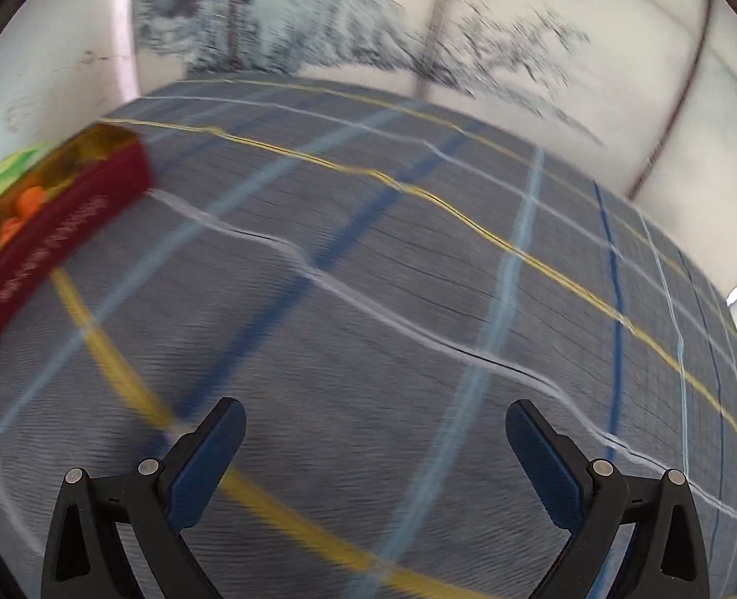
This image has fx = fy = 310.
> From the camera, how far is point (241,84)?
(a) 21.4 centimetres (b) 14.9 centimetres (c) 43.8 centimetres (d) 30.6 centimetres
(c) 43.8 centimetres
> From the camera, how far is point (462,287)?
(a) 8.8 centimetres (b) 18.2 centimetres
(b) 18.2 centimetres
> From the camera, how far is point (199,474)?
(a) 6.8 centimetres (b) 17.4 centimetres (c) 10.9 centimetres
(a) 6.8 centimetres
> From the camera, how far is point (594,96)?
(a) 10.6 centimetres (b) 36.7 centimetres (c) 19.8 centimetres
(b) 36.7 centimetres
